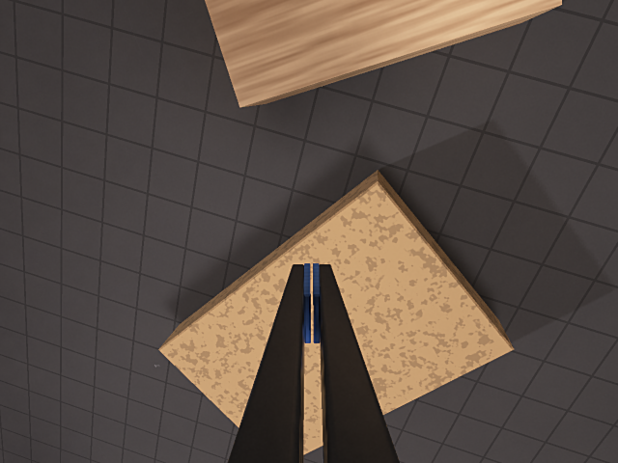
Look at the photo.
### Now determine: the box seen at (382, 300) or the spot at (107, 381), which is farther from the camera?
A. the spot at (107, 381)
B. the box seen at (382, 300)
A. the spot at (107, 381)

### How far apart are the box seen at (382, 300) and the spot at (253, 372) in real space, point to point?
A. 0.139 m
B. 0.027 m
C. 0.046 m
D. 0.080 m
D. 0.080 m

### Camera-to-spot at (467, 29) range?
A. 0.036 m
B. 0.066 m
C. 0.123 m
D. 0.226 m
C. 0.123 m

### Of the spot at (197, 242) and the spot at (223, 28), which has the smaller depth?
A. the spot at (223, 28)
B. the spot at (197, 242)
A. the spot at (223, 28)

